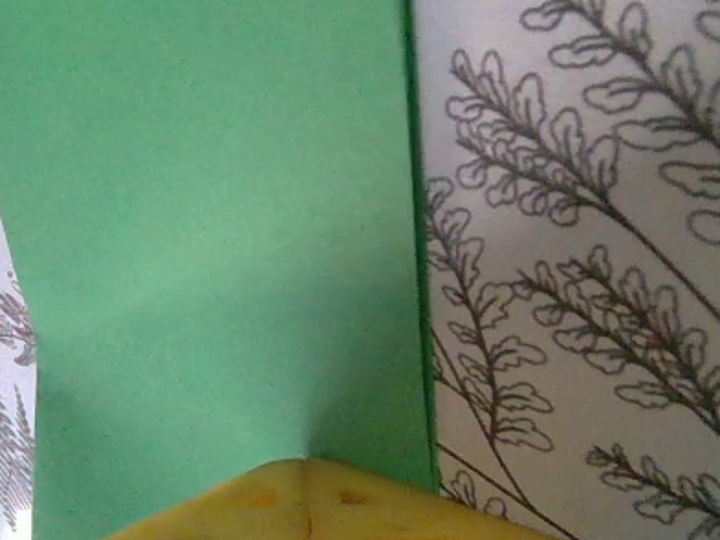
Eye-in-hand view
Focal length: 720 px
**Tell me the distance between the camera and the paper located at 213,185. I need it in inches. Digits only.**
3.2

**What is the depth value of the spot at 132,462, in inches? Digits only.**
5.2

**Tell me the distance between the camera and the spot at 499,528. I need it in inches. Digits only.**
2.9

